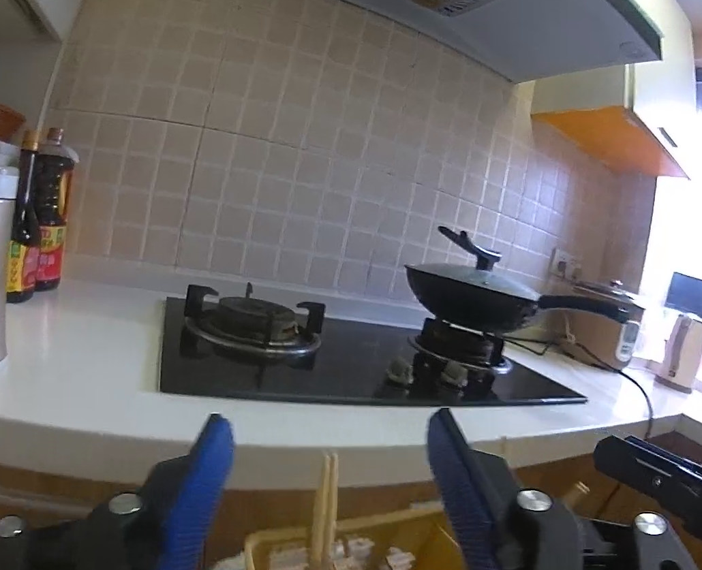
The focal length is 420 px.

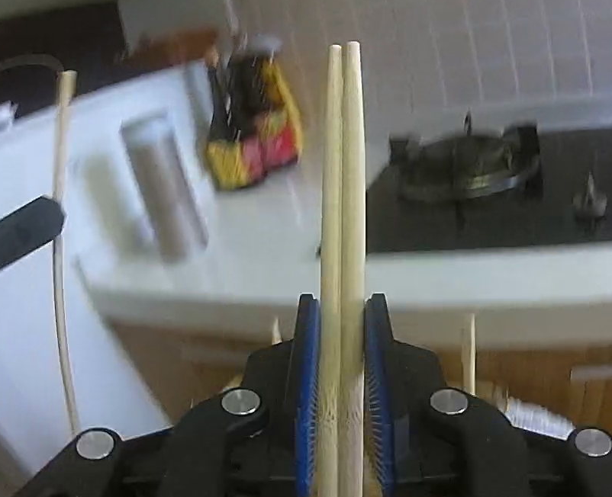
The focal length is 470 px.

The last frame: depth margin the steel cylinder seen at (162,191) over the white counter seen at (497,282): 19.3 cm
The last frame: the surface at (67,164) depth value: 62.0 cm
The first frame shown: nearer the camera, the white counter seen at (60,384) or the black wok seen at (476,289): The white counter
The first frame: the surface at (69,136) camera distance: 69.1 cm
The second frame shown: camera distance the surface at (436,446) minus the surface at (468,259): -37.8 cm
